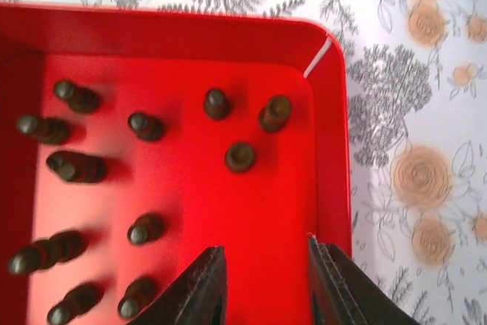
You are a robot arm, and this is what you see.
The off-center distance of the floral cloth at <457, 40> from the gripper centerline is 126 mm to the right.
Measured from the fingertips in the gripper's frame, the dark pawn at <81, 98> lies 103 mm to the left, 26 mm up and 87 mm forward.
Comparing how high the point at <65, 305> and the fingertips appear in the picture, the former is lower.
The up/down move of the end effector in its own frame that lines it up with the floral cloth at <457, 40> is 48 mm up.
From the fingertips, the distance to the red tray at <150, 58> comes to 146 mm.
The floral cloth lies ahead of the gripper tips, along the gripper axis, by 163 mm.
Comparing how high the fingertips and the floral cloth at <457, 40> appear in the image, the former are lower.
